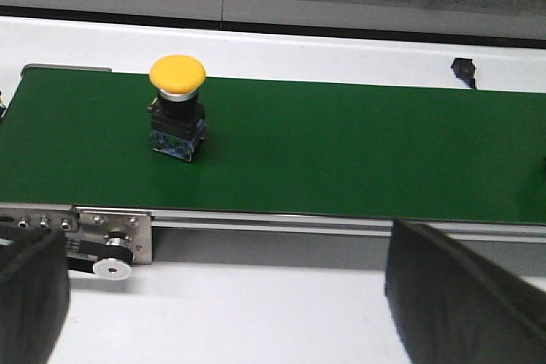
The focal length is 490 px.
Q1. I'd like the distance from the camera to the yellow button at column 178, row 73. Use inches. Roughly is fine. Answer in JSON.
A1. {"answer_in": 13}

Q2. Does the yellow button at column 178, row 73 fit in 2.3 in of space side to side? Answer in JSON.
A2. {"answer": true}

